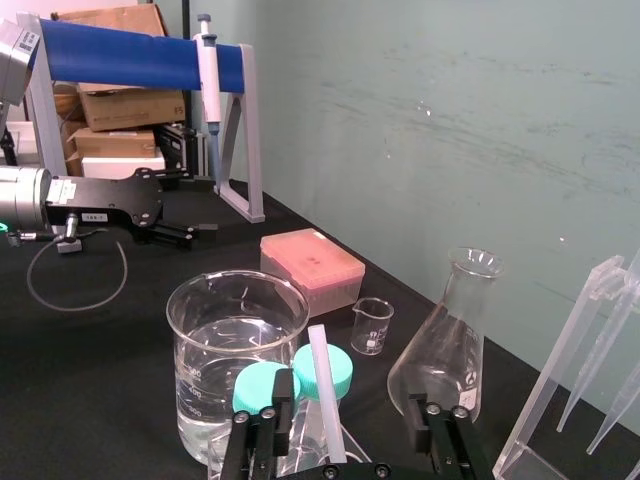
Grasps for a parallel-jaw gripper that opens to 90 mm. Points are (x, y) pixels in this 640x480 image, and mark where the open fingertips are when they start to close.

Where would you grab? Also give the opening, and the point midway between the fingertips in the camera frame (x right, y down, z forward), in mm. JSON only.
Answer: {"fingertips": [[340, 322], [397, 336]], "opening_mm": 63, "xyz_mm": [48, 90, 424]}

